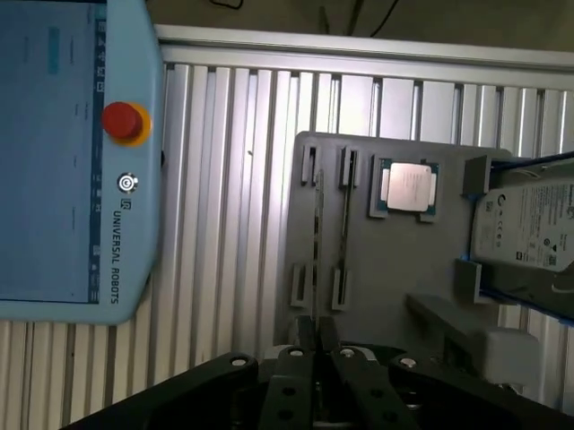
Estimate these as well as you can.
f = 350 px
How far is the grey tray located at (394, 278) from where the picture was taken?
33.1 cm

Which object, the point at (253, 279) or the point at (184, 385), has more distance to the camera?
The point at (253, 279)

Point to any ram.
(319, 227)

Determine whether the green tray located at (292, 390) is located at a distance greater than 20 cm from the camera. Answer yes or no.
Not visible

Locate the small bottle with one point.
Not in the image

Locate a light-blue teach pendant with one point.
(81, 160)

